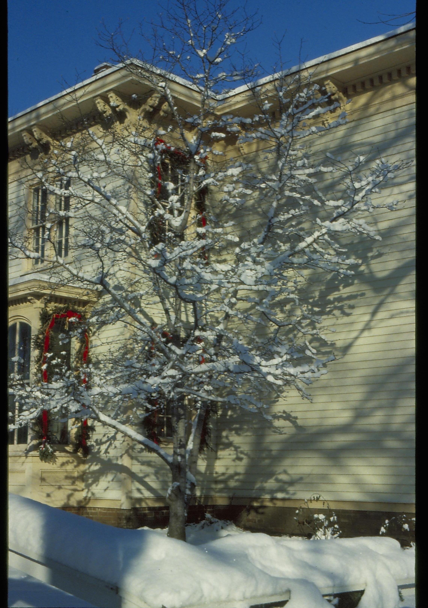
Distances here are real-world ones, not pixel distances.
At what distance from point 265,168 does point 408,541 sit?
7.35 meters

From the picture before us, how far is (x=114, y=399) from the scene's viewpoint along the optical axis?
33.4ft

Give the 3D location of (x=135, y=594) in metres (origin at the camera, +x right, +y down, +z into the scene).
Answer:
(-0.53, 1.94, 4.21)

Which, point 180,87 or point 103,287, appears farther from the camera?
point 180,87

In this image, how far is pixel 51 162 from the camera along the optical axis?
33.9 feet

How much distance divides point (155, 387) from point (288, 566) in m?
3.14

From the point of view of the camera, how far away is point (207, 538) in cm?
1101

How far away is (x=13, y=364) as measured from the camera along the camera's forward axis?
38.1ft

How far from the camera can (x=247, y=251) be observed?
9461mm

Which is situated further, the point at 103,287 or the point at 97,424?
the point at 97,424

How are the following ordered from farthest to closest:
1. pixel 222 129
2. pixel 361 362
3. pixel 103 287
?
pixel 222 129, pixel 361 362, pixel 103 287

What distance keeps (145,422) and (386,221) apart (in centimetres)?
561

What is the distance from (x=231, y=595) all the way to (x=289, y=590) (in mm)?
686

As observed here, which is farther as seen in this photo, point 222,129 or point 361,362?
point 222,129

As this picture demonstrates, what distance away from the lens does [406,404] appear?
10.2 m

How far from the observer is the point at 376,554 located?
21.9 ft

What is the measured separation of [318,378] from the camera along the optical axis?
11281mm

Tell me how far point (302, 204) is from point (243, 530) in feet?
20.3

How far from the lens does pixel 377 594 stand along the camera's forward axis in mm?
6125

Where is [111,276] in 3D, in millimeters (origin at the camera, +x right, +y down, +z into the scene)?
(-1727, -463, 10617)

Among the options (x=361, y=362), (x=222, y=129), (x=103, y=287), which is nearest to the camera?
(x=103, y=287)

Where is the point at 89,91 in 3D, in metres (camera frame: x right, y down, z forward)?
(-2.38, -4.05, 12.02)

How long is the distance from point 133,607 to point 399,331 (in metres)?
7.44
